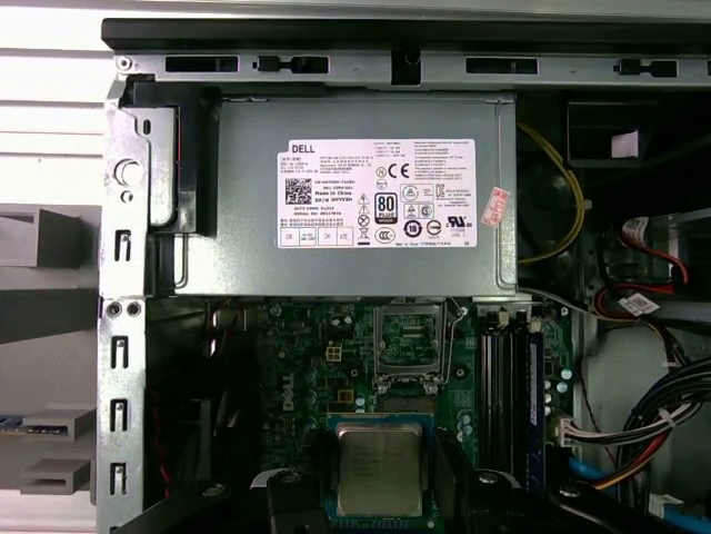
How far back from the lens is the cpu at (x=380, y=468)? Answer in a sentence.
The depth of the cpu at (x=380, y=468) is 151 millimeters.
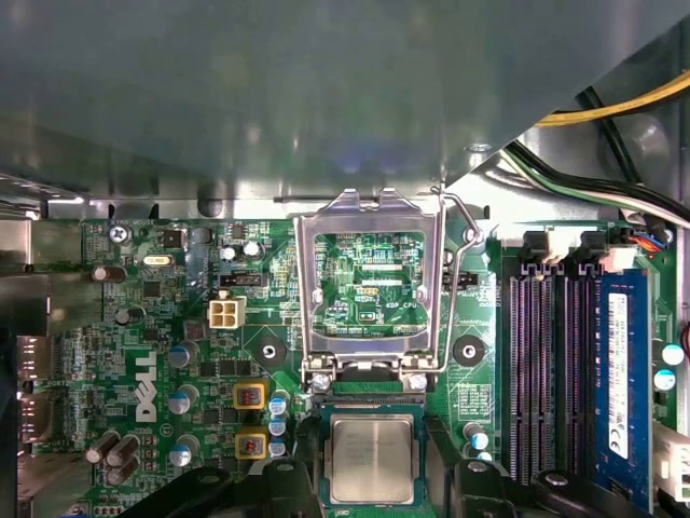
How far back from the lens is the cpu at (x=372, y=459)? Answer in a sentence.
The depth of the cpu at (x=372, y=459) is 153 millimeters.
